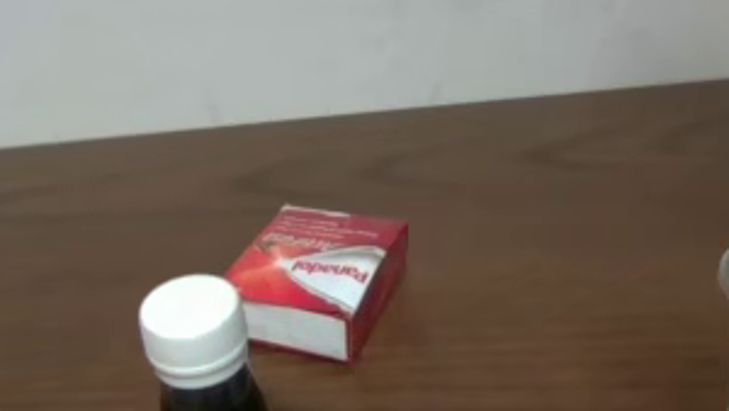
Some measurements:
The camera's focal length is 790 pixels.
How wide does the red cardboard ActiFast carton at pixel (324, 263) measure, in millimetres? 77 millimetres
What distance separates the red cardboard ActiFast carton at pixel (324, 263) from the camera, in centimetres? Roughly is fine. 38 centimetres
